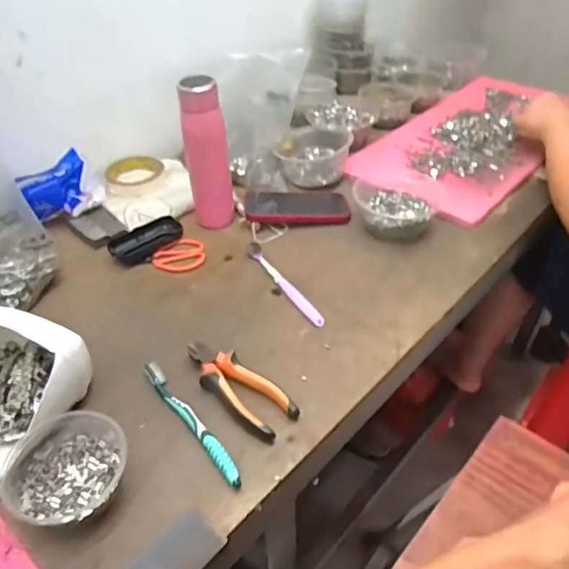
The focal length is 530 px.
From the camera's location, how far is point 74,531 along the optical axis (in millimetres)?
465

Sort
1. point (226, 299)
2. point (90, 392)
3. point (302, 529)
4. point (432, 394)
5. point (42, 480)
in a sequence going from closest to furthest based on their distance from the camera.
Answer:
point (42, 480) < point (90, 392) < point (226, 299) < point (302, 529) < point (432, 394)

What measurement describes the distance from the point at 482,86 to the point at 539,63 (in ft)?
2.458

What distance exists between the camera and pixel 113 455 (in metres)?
0.497

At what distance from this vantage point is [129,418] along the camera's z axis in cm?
55.5

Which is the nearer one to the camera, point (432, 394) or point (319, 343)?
point (319, 343)

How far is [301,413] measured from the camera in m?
0.553

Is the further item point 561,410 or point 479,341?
point 479,341

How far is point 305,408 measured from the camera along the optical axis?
0.558 meters

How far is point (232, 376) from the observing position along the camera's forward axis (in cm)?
57.2

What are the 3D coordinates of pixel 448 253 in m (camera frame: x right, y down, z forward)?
(0.233, -0.044, 0.748)

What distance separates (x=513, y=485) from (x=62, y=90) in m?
0.758

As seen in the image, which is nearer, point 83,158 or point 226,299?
point 226,299

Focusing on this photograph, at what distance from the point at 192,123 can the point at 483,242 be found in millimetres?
443

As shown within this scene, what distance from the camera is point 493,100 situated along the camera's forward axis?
3.584ft

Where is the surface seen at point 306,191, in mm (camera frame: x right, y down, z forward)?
(37, -156, 886)

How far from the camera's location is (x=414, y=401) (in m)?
1.263

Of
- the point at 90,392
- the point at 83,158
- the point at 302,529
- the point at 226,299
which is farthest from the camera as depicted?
the point at 302,529

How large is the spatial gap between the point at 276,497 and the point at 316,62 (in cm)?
89.5

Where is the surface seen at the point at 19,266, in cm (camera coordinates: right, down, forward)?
(-33.2, -2.2, 65.7)

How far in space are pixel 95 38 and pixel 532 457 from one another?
2.614 ft

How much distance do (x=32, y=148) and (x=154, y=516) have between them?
508mm

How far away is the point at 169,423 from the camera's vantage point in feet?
1.786
